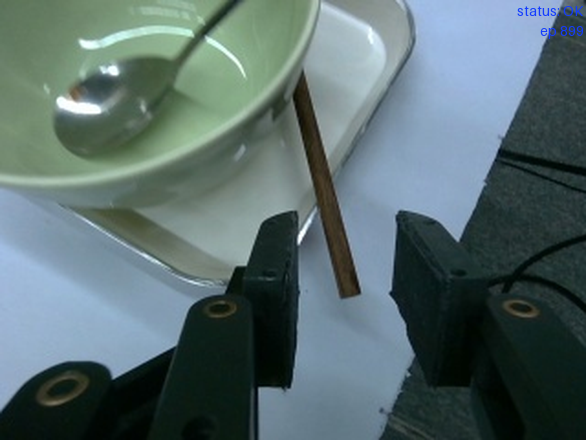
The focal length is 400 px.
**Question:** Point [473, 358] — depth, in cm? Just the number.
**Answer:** 7.3

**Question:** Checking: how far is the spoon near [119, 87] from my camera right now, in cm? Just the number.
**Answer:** 14.8

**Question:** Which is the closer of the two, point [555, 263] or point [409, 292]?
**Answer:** point [409, 292]

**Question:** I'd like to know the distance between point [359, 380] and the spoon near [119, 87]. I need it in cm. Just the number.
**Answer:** 13.7

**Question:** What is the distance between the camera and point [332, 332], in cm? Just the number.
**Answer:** 14.6

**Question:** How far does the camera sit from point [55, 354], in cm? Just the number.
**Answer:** 14.3

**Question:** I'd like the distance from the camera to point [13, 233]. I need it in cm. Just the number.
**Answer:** 15.6

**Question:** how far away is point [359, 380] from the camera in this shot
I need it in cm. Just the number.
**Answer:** 14.1

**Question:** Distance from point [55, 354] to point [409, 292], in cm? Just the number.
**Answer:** 12.5

